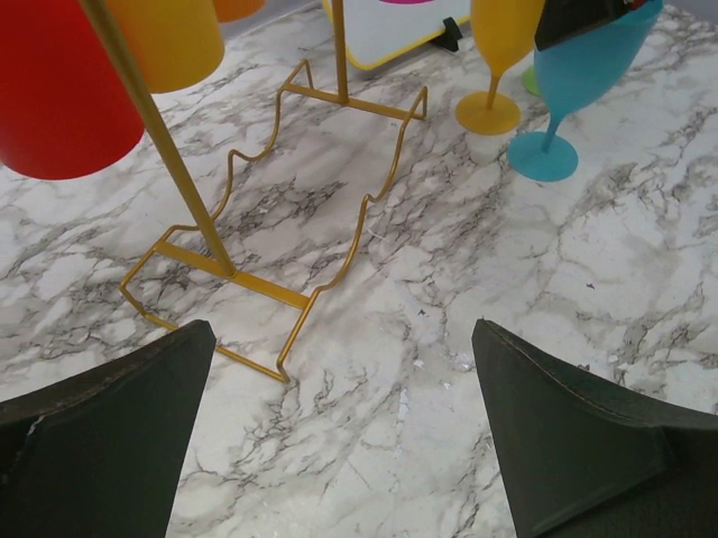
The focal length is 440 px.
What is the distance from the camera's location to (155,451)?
107 millimetres

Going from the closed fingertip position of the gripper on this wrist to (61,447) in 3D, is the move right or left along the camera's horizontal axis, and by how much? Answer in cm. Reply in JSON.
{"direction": "left", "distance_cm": 4.5}

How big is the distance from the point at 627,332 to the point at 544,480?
32.9cm

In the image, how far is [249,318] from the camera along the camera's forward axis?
0.390 meters

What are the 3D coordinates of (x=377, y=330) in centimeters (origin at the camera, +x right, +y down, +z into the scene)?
(1.3, 4.8, 37.8)

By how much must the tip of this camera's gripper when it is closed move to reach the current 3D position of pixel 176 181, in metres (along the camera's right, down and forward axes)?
(-0.106, -0.075, 0.115)

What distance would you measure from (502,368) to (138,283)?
0.388 meters

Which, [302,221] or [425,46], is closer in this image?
[302,221]

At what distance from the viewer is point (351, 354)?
0.368 metres

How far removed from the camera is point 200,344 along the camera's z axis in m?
0.137

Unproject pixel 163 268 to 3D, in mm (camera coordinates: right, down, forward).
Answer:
(-193, -6, 423)

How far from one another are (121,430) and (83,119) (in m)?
0.201

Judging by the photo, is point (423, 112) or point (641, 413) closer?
point (641, 413)

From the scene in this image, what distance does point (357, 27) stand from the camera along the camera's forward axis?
52.4cm

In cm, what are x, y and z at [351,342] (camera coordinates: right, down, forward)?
(-0.9, 5.8, 37.4)

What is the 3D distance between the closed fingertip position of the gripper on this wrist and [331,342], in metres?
0.230

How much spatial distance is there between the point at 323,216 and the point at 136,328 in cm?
20.3

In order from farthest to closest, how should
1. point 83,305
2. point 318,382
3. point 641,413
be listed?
point 83,305 → point 318,382 → point 641,413

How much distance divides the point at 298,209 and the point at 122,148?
0.213m

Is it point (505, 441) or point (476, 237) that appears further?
point (476, 237)

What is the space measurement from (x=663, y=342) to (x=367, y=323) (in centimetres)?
24.6

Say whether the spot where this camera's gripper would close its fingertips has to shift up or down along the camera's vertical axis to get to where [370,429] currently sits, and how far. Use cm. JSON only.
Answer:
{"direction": "down", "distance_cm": 10.0}

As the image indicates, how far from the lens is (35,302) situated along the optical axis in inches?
16.14

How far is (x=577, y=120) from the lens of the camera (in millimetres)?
502

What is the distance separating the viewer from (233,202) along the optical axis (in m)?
0.463

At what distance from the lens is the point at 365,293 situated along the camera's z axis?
39.8 cm

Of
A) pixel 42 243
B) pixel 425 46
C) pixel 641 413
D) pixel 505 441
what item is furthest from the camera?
pixel 425 46
